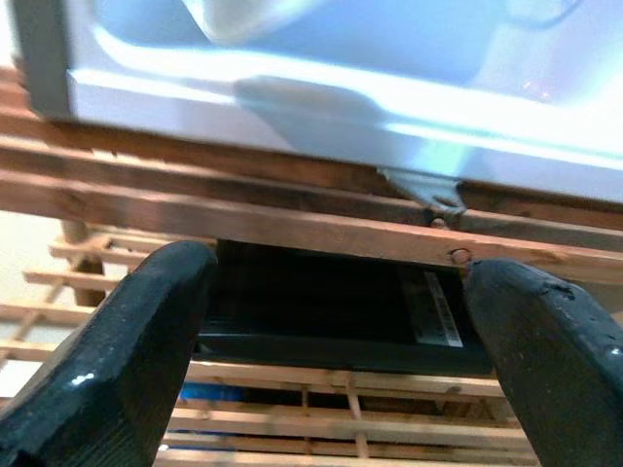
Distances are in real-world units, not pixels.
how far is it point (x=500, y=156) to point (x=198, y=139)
The actual distance between point (x=500, y=156) and point (x=198, y=139) is close to 16.1 cm.
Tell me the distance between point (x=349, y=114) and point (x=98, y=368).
The vector from point (x=349, y=114) to point (x=98, y=368) has a length of 16.9 cm.
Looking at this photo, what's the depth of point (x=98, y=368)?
The distance from the camera to point (x=98, y=368) is 5.5 cm.
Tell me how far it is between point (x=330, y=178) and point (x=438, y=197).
Point (x=438, y=197) lies at a distance from point (x=330, y=178) of about 5.7 cm.
